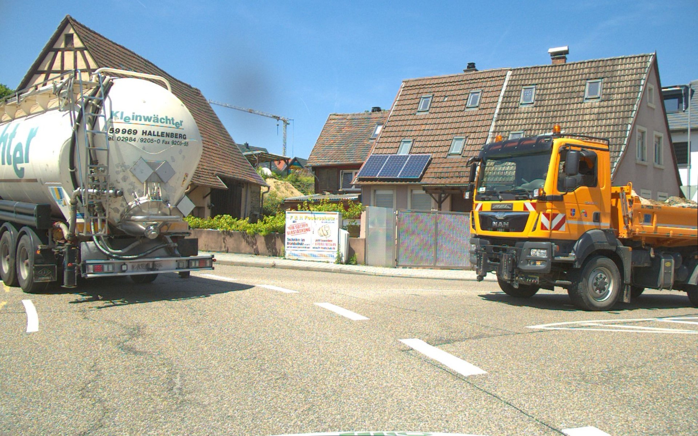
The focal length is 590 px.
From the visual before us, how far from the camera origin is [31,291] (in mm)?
10654

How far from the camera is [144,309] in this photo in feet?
30.4

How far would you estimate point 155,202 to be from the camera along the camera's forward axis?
377 inches

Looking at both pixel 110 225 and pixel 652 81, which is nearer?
pixel 110 225

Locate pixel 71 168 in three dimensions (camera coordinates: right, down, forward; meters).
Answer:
(-4.52, -0.70, 9.38)

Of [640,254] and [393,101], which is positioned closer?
[640,254]

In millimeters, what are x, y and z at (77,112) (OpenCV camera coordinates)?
(-4068, -1426, 8613)

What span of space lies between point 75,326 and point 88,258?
160cm

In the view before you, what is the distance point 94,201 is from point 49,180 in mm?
1341

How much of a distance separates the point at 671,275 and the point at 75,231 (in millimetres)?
10813

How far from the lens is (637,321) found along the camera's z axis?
9321mm

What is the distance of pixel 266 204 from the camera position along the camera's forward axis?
120ft

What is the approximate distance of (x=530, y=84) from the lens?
25852 millimetres

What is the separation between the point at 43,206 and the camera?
35.3ft

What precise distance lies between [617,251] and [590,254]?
92cm

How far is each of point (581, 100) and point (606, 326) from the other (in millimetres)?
17658

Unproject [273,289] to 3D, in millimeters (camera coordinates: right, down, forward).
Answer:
(-1612, 1407, 11616)

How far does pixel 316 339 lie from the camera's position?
277 inches

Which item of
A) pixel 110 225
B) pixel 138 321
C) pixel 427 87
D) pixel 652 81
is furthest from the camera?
pixel 427 87

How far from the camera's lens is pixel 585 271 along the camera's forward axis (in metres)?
10.4

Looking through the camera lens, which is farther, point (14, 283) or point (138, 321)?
point (14, 283)

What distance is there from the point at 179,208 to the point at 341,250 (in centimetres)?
916

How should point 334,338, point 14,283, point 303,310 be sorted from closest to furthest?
1. point 334,338
2. point 303,310
3. point 14,283
